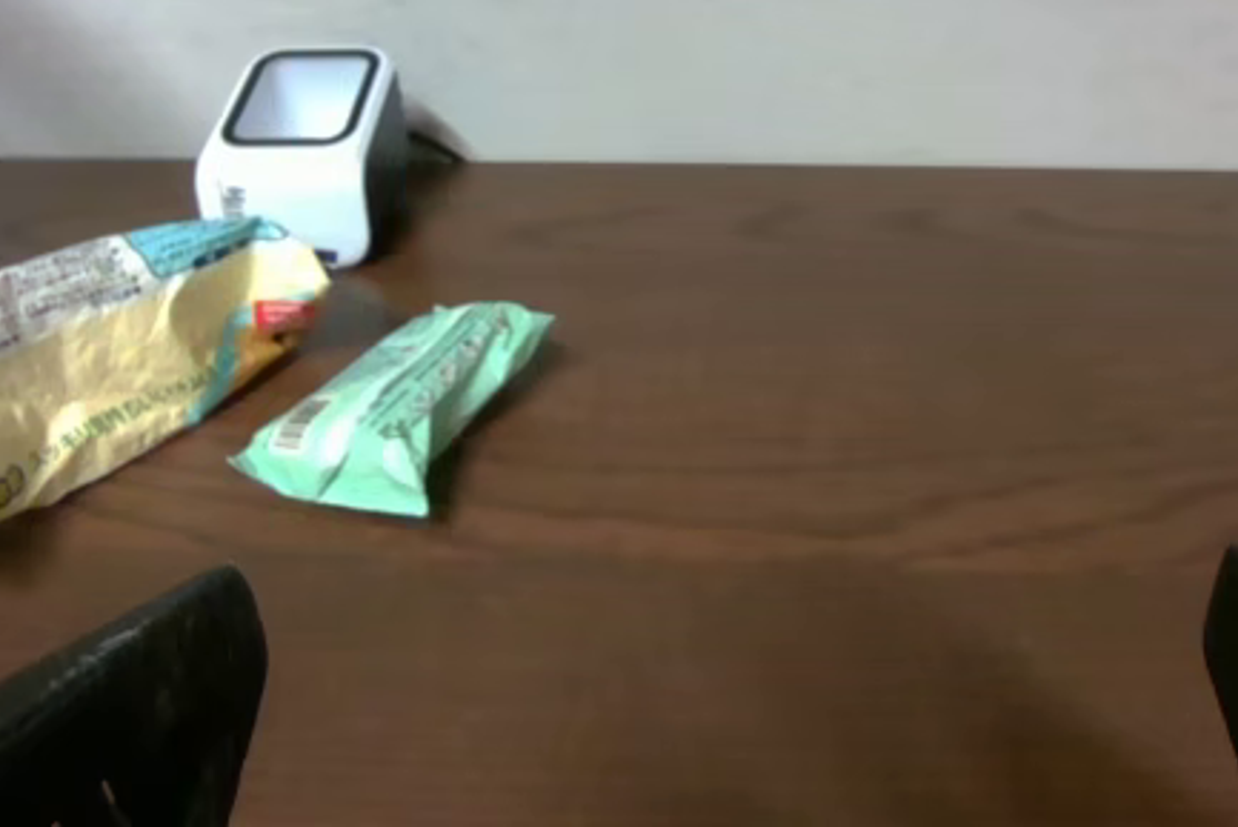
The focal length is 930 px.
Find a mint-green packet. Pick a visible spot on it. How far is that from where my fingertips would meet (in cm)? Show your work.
Where the fingertips would meet: at (715, 649), depth ≈ 9.5 cm
Mint-green packet: at (347, 450), depth ≈ 32.7 cm
Forward = object depth - fingertip depth = 32.7 - 9.5 = 23.2 cm
Right of the fingertips ≈ -13.1 cm
Down from the fingertips ≈ 1.6 cm
Straight-line distance = sqrt(forward^2 + right^2 + down^2) = sqrt(23.2^2 + (-13.1)^2 + 1.6^2) = 26.7 cm
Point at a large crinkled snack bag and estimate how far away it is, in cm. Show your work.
Pixel: (75, 356)
Edge pixels: (1, 273), (106, 473)
Size in pixels = sqrt((106 - 1)^2 + (473 - 273)^2) = 226 px
True size ≈ 8.2 cm
Depth = focal length * true size / size in pixels = 930 * 8.2 / 226 = 33.7 cm
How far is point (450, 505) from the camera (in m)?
0.342
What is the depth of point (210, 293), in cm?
36.9
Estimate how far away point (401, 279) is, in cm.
48.4
